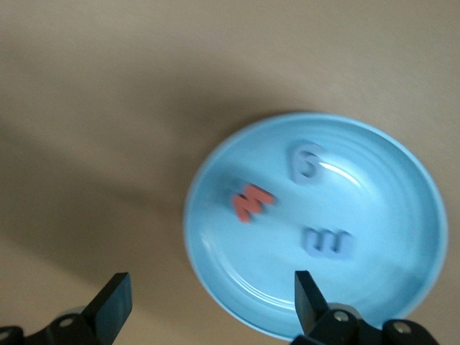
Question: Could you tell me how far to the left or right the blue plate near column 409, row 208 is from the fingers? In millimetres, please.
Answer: 149 millimetres to the right

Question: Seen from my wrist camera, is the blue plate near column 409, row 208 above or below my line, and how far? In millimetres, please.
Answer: 27 millimetres up

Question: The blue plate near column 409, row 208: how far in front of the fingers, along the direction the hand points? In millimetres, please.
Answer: 51 millimetres

